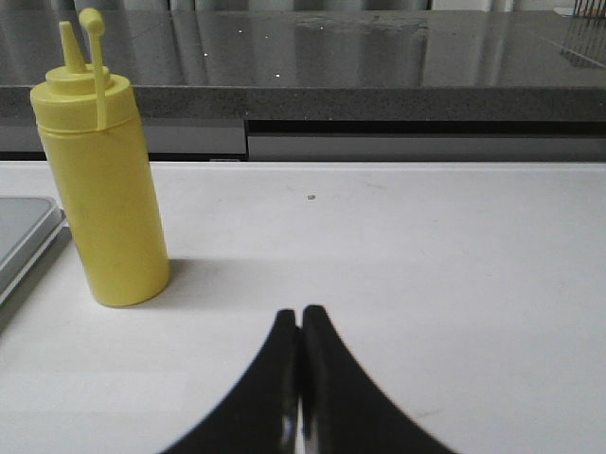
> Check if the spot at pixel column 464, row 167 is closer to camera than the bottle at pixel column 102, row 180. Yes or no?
no
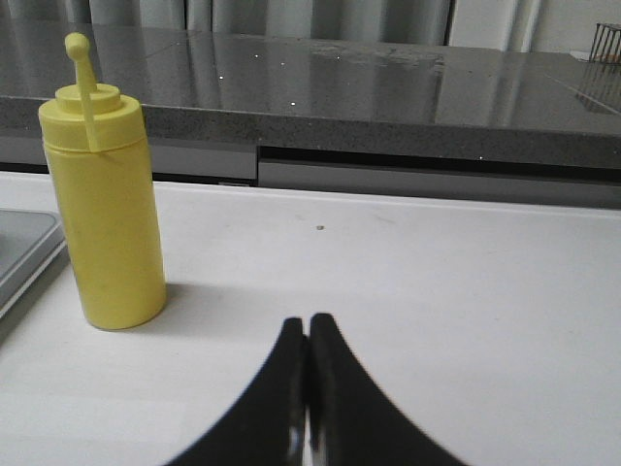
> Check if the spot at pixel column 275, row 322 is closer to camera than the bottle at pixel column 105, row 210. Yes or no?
no
